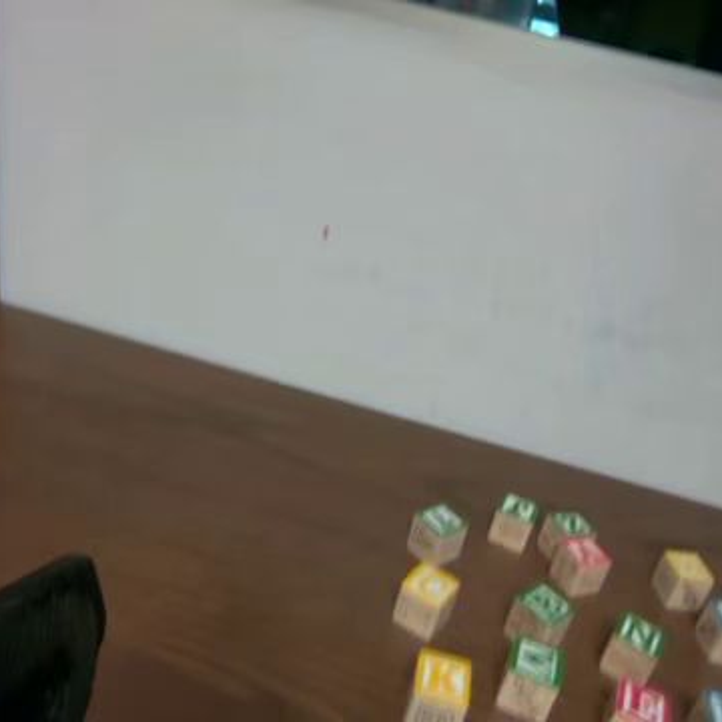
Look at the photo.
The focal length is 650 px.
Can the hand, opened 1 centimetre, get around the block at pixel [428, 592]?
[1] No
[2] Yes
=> 1
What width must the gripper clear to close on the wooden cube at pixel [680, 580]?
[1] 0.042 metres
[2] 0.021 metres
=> 1
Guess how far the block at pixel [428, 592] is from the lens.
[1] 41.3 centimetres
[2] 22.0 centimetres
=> 1
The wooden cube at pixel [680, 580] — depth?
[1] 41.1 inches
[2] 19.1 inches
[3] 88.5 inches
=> 2
